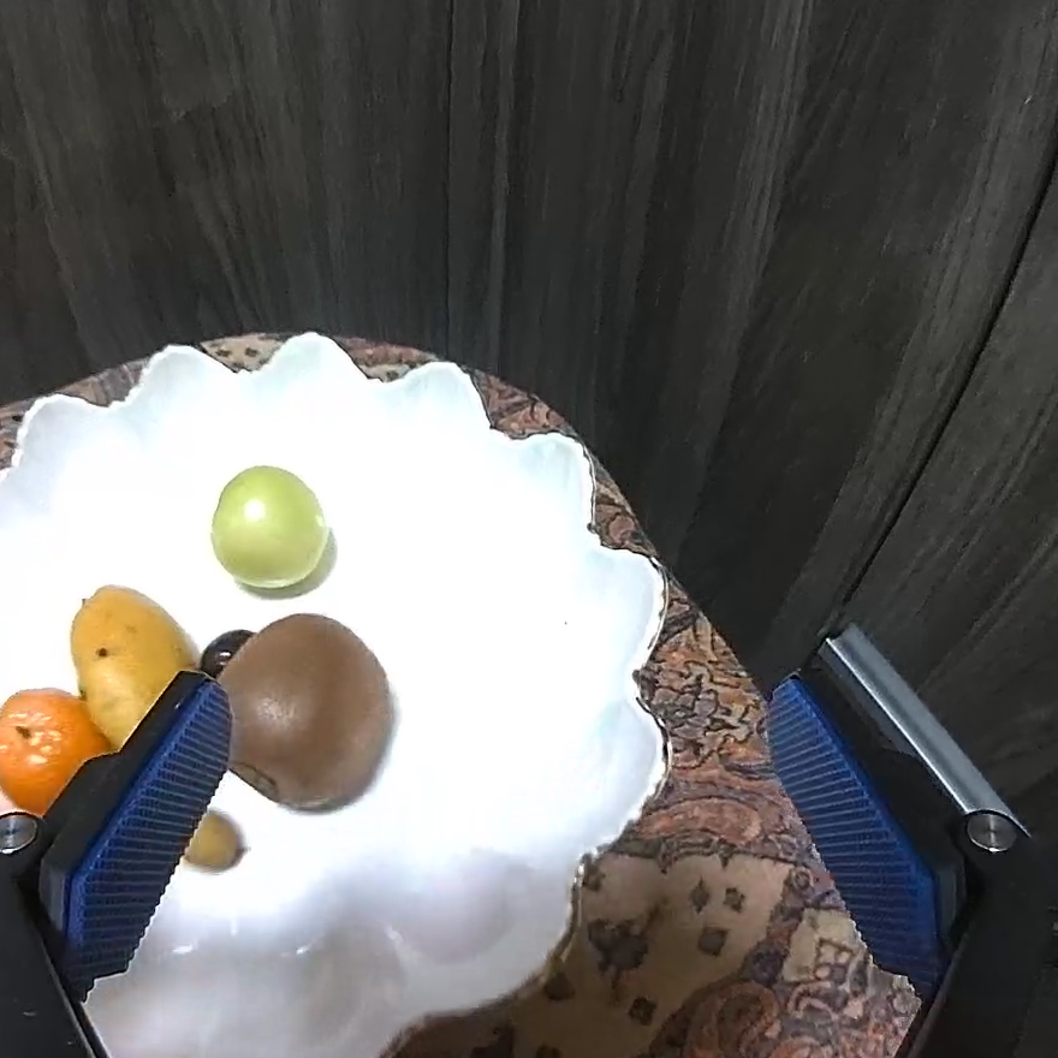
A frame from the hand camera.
**Question:** To stop the brown kiwi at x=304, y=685 from being pushed sideways into the orange at x=43, y=735, which side of the brown kiwi should a stopper go on, right or left, as the camera sees it?
A) right
B) left
**Answer:** B

**Question:** Splitting the photo down the middle, which half would be wrong to throw away if the brown kiwi is needed, left or right?
A) left
B) right
**Answer:** A

**Question:** In a horizontally flipped, selfie-style version of this photo, is the green round fruit at x=271, y=529 on the right or left?
A) left
B) right
**Answer:** B

**Question:** If you rotated the image a half turn, which side of the green round fruit at x=271, y=529 would the orange at x=43, y=735 be on, left or right?
A) right
B) left
**Answer:** A

